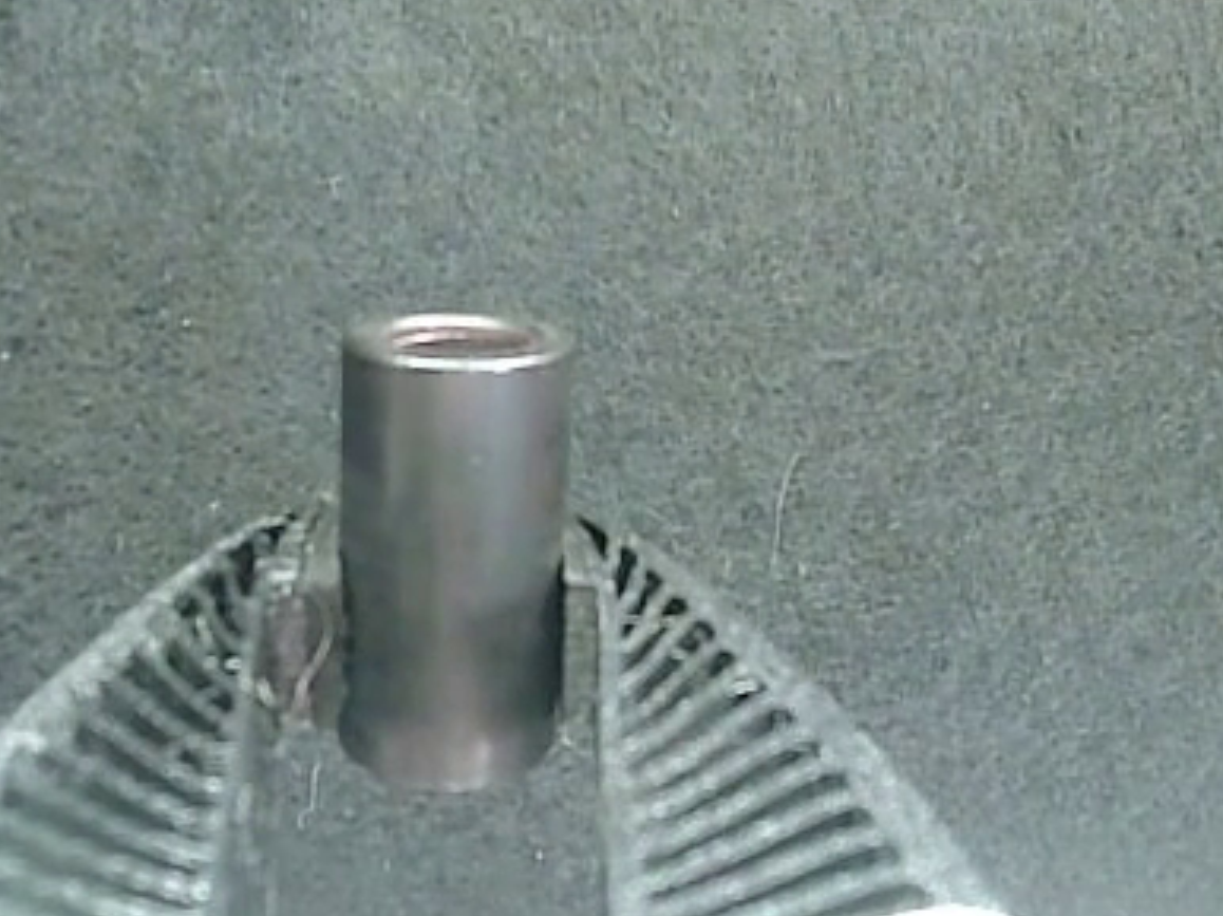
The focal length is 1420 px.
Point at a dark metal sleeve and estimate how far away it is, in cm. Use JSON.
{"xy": [448, 518], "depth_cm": 11.7}
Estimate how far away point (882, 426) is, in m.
0.179
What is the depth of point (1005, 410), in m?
0.185
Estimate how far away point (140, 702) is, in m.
0.102
